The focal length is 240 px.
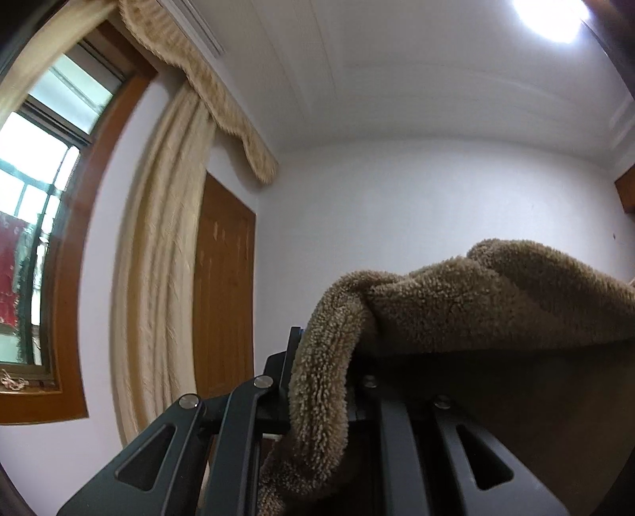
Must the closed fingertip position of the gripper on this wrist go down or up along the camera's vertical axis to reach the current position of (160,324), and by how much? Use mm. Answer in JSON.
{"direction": "down", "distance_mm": 193}

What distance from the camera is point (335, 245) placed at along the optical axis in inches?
77.86

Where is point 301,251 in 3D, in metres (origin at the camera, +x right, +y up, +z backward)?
(-0.105, 0.155, -2.049)

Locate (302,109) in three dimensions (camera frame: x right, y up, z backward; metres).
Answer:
(-0.093, 1.372, -1.757)

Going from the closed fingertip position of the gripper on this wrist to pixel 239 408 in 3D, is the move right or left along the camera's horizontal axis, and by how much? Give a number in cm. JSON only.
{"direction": "left", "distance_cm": 2.3}

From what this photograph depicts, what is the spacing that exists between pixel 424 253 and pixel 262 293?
1.369 meters

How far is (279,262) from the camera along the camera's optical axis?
2.077 meters

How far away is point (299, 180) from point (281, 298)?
1.122 m

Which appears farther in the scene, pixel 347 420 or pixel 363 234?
pixel 363 234

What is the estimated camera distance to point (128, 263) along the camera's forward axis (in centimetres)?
80.1

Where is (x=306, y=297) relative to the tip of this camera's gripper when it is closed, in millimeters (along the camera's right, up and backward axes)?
(-55, -182, -1812)

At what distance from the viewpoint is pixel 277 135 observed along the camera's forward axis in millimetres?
2061

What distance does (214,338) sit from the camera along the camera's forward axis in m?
1.472

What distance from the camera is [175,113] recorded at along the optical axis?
3.215ft

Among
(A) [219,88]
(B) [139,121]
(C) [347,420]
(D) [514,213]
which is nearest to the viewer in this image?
(C) [347,420]

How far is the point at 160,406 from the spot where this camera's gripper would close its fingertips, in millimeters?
1000

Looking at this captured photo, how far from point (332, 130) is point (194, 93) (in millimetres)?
1350

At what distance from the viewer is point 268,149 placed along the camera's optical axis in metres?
2.104

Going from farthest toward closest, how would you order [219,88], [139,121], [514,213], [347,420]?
[514,213] > [219,88] > [139,121] > [347,420]

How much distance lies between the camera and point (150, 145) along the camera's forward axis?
38.04 inches

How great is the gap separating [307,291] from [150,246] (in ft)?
4.255

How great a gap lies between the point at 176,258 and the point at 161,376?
533 mm

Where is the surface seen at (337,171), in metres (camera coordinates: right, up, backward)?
(0.220, 0.919, -2.138)

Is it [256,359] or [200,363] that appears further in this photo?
[256,359]

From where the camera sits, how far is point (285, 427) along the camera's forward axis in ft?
0.214

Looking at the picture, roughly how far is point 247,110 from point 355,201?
1.244 m

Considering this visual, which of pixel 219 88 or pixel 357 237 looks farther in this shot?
pixel 357 237
